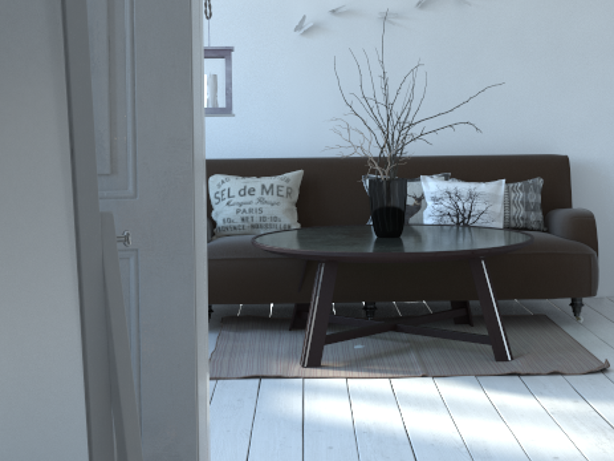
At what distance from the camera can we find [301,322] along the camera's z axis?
591cm

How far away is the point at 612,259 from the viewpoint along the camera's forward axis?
22.2ft

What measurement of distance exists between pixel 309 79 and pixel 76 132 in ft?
15.5

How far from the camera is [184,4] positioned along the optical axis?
2614mm

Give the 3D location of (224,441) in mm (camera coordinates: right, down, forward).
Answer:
(-269, 689, 3917)

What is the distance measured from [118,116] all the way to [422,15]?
4270 millimetres

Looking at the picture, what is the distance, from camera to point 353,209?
21.2 ft

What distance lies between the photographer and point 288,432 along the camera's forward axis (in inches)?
158

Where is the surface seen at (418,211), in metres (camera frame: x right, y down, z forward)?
(0.59, -0.10, 6.23)

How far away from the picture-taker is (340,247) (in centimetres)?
506

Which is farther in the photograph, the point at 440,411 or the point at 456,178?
the point at 456,178

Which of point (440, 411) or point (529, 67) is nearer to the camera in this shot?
point (440, 411)

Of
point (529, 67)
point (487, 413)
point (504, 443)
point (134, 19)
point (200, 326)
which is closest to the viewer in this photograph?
point (134, 19)

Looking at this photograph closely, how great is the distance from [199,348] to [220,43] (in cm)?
406

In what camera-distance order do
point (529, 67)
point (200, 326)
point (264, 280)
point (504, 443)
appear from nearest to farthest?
point (200, 326) → point (504, 443) → point (264, 280) → point (529, 67)

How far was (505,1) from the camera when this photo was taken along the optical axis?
663cm

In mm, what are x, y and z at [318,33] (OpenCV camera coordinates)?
(68, -1118, 6644)

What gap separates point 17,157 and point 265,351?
3448 mm

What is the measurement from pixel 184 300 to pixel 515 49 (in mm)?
4410

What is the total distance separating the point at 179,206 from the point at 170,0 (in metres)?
0.46

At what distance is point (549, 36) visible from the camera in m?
6.65

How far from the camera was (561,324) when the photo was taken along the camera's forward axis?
5935 mm

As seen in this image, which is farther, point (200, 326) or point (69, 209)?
point (200, 326)
